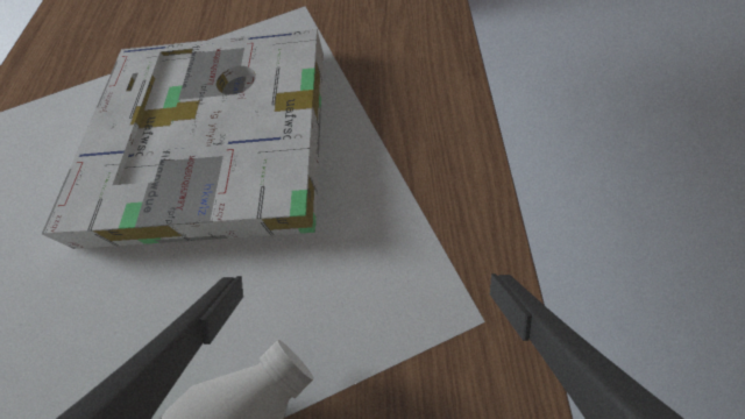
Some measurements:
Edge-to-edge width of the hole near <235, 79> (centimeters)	4
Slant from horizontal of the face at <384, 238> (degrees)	0
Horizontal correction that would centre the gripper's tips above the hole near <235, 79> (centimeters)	24
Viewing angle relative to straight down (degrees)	28
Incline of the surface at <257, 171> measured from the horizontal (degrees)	0
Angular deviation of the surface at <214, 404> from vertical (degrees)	58
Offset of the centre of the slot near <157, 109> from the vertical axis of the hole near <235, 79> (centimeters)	7
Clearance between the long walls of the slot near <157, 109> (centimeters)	3
